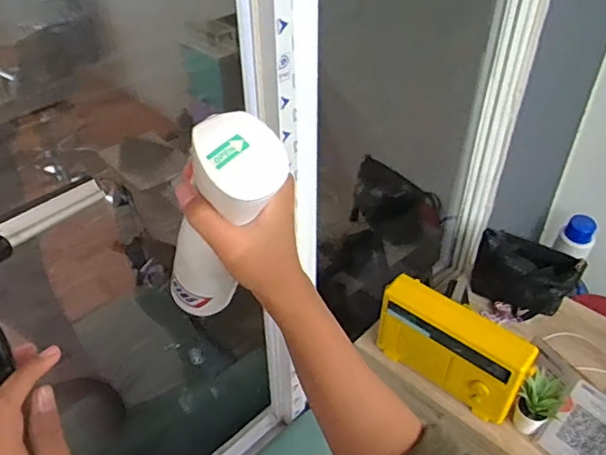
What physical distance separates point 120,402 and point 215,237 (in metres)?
1.612

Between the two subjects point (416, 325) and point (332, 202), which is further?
point (332, 202)

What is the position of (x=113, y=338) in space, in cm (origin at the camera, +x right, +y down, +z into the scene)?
(-64.1, 37.6, 180.5)

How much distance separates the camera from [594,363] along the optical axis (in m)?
1.268

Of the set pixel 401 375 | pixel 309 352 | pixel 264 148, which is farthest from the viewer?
pixel 401 375

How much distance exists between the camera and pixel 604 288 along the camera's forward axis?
2126mm

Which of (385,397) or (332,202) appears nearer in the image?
(385,397)

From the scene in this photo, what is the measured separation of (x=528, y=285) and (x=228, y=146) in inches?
50.75

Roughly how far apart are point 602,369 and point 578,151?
88.2cm

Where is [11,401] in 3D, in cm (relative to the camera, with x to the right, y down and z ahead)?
(-16.3, 9.7, 29.9)

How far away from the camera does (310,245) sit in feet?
3.266

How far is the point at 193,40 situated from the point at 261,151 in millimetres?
2515

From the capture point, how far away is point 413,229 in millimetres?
1800

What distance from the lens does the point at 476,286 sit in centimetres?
149.5

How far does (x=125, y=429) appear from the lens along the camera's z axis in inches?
66.71

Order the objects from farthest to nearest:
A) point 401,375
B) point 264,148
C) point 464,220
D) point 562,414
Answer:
point 464,220 → point 401,375 → point 562,414 → point 264,148

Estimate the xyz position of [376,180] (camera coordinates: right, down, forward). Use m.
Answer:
(0.245, -0.157, 1.775)

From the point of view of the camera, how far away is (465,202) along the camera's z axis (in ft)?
5.226

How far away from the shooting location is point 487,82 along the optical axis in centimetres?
131.2

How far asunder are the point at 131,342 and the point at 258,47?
1.396 metres

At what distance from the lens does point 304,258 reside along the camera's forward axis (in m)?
0.977

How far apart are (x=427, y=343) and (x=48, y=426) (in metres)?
0.777

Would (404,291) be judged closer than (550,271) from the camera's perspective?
Yes
